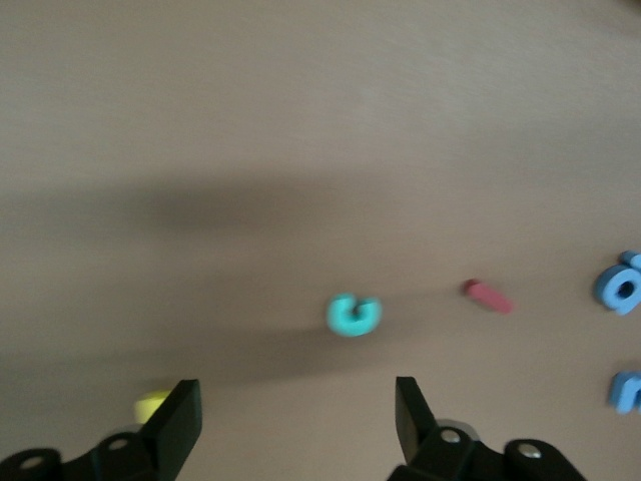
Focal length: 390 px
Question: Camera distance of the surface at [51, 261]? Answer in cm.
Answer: 20.9 cm

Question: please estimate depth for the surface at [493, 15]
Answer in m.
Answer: 0.186 m

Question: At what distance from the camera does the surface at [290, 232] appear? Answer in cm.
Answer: 21.0 cm

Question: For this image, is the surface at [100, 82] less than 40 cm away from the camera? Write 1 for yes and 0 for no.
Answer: 1

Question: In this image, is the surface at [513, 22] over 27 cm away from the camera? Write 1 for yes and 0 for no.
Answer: 0

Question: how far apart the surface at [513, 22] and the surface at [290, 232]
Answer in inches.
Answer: 6.0 in

